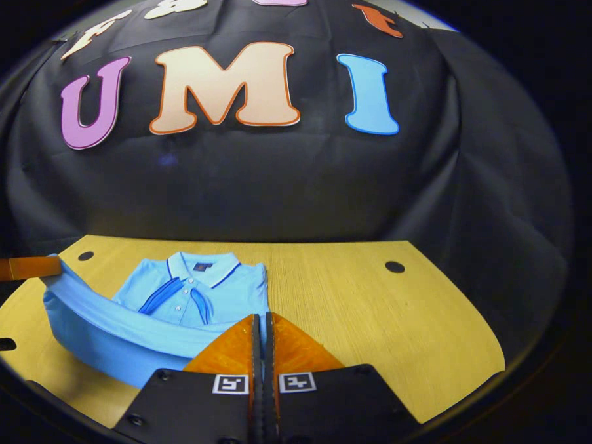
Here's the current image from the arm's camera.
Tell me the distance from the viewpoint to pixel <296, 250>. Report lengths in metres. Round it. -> 0.52 metres
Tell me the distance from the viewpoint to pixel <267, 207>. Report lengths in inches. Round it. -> 20 inches
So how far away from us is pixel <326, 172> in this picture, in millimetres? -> 502 millimetres
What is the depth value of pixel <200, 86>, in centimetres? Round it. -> 35 centimetres
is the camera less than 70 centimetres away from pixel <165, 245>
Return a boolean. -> true
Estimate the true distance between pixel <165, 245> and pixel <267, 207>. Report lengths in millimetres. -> 299 millimetres
